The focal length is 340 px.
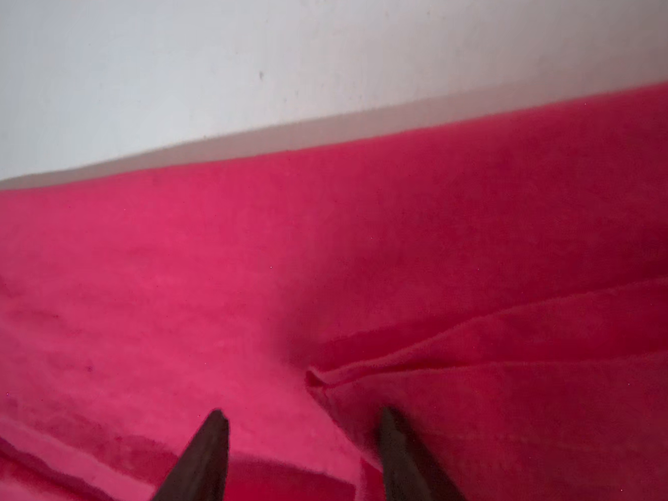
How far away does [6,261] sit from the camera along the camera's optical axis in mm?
174

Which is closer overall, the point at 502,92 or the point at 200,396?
the point at 502,92

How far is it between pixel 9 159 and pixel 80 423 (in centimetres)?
14.0

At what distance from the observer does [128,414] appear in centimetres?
14.3

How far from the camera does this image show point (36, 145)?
0.533 feet

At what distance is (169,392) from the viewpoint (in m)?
0.13

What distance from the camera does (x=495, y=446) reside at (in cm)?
9.1

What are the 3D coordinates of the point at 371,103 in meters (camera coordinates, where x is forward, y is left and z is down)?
(0.101, -0.011, -0.041)

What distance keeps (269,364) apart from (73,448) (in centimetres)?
12.1

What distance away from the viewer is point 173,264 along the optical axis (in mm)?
129

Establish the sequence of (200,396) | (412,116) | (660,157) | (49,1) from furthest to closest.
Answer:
1. (49,1)
2. (200,396)
3. (412,116)
4. (660,157)

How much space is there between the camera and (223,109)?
0.392 ft

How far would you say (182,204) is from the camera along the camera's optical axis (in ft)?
0.41

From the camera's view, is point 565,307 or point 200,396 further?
point 200,396

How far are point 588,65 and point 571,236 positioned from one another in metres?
0.04

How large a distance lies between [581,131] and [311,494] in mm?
122

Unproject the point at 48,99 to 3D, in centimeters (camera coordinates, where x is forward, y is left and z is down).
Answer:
(15.6, 14.5, -7.2)

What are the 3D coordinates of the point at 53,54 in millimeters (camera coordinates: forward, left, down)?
(153, 140, -92)

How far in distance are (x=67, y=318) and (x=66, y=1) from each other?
5.67 inches

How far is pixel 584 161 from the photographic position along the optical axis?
0.08 metres

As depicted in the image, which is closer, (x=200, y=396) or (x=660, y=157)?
(x=660, y=157)

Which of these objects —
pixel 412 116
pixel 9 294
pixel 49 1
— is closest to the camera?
pixel 412 116

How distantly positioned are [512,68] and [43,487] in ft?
0.86
